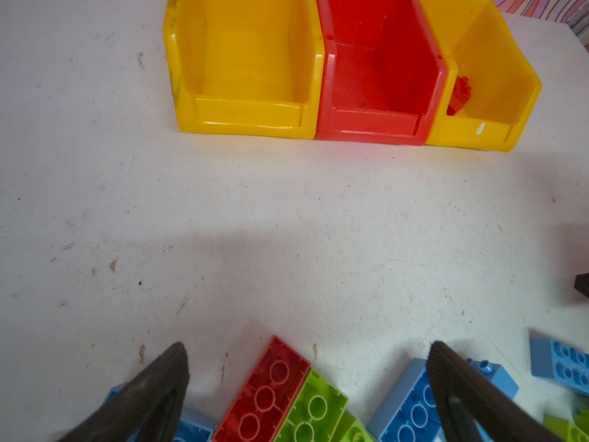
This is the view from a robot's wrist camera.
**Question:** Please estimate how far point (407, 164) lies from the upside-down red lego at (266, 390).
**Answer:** 25.0 centimetres

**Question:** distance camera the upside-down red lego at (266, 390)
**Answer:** 16.7 centimetres

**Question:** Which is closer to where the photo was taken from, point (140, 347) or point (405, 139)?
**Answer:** point (140, 347)

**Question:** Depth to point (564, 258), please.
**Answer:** 27.0 centimetres

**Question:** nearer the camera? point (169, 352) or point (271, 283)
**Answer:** point (169, 352)

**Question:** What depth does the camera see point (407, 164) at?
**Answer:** 27.8 centimetres

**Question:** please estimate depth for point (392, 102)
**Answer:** 29.2 centimetres

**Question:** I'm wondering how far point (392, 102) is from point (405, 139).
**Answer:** 7.1 centimetres

